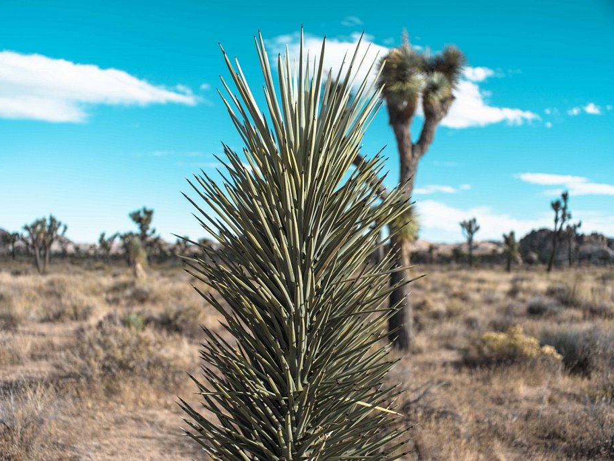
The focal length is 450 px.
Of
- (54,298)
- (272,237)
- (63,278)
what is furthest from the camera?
(63,278)

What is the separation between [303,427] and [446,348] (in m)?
12.6

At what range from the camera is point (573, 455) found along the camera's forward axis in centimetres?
589

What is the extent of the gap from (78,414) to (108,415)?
1.37 feet

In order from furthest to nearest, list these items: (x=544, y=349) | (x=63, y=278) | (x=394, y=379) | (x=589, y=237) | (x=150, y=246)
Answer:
(x=589, y=237)
(x=150, y=246)
(x=63, y=278)
(x=544, y=349)
(x=394, y=379)

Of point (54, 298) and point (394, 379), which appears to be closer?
point (394, 379)

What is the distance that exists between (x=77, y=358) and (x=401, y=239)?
27.3ft

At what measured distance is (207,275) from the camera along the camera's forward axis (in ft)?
5.82

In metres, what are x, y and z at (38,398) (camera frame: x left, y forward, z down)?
(3.46, 5.74, 2.16)

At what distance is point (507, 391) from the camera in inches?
350

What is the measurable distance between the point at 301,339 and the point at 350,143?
0.77 m

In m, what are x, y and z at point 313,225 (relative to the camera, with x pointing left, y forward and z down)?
(-0.02, 1.68, -0.02)

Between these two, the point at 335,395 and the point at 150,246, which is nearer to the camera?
the point at 335,395

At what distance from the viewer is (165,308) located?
15.8 m

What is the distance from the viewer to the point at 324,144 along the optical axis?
1.68 metres

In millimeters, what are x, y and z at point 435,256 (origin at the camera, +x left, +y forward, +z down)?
(-21961, 78331, 4507)

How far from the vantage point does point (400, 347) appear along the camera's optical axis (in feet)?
42.0

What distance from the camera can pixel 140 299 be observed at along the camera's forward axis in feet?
61.2

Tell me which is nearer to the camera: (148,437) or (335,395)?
(335,395)

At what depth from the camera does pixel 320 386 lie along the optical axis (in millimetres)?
1646

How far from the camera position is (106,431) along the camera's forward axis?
605 centimetres

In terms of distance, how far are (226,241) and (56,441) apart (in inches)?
199

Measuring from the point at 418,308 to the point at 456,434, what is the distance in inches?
493
